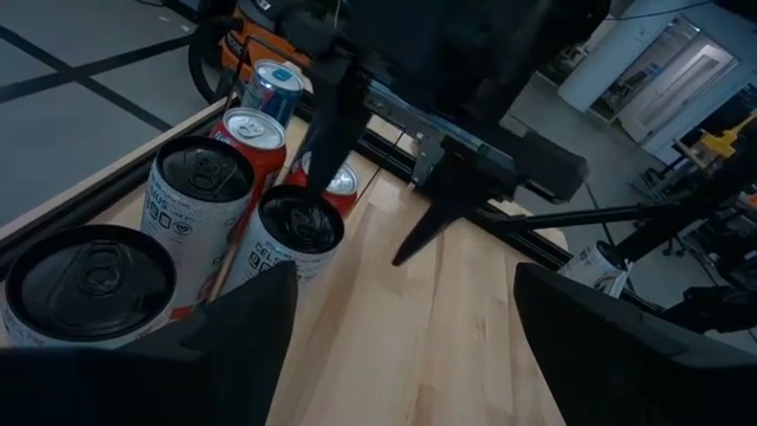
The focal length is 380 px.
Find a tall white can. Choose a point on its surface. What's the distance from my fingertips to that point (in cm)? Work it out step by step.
Where the fingertips would meet: pixel (416, 284), depth ≈ 11.0 cm
Tall white can: pixel (296, 231), depth ≈ 22.6 cm
Forward = object depth - fingertip depth = 22.6 - 11.0 = 11.6 cm
Right of the fingertips ≈ -6.0 cm
Down from the fingertips ≈ -1.1 cm
Straight-line distance = √(forward² + right² + down²) = √(11.6² + (-6.0)² + (-1.1)²) = 13.1 cm
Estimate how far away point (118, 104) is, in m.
1.69
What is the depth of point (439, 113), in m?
0.21
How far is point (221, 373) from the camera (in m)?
0.06
